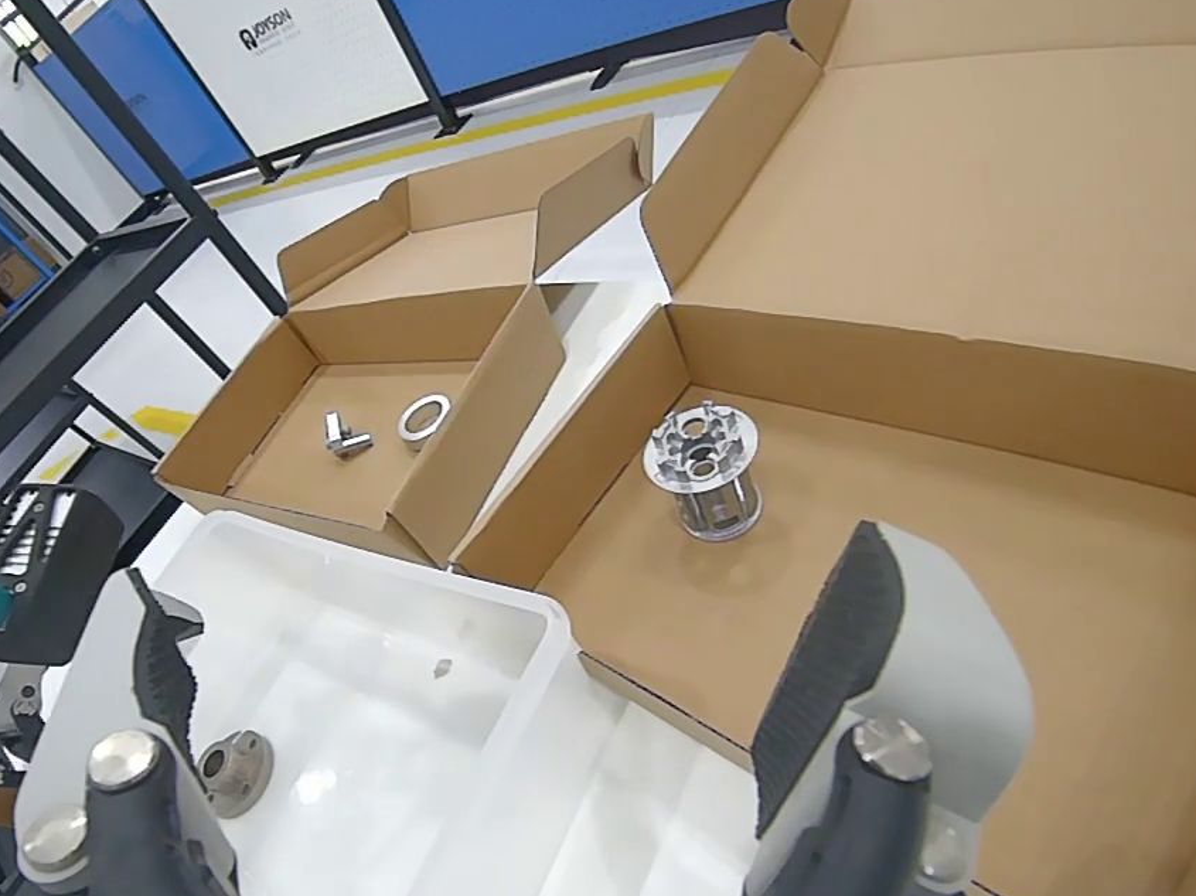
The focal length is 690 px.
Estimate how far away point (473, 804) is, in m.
0.244
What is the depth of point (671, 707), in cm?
28.4
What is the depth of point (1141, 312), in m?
0.255
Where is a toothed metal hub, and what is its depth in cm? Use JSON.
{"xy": [698, 456], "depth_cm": 33.2}
